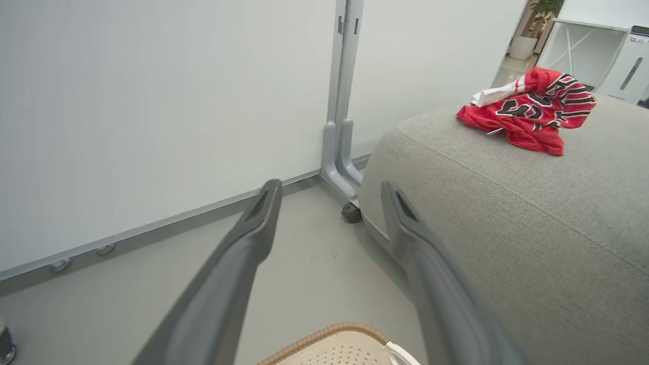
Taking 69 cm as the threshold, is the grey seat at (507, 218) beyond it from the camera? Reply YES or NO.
NO
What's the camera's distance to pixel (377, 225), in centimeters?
The camera is 55.2 cm from pixel (377, 225).
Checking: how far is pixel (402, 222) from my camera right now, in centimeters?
Approximately 8.2 cm.
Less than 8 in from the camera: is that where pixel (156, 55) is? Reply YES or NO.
NO
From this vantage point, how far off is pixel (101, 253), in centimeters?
I'd estimate 56.3 cm.
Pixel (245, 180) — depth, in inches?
Maybe 25.8 in.
